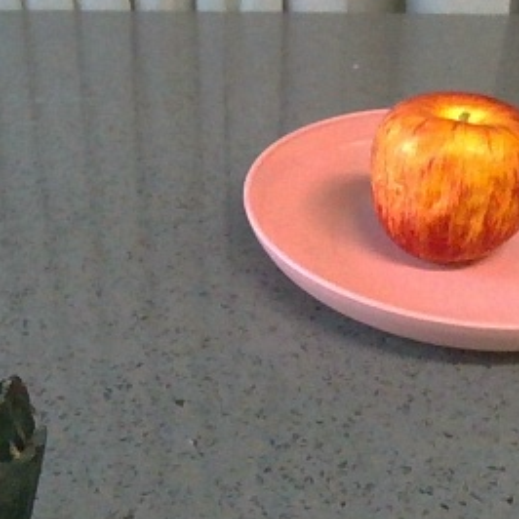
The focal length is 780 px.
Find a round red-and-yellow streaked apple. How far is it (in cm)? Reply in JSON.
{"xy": [457, 155], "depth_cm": 29.3}
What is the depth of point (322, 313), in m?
0.305
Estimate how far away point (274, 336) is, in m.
0.293
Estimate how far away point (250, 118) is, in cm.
49.4
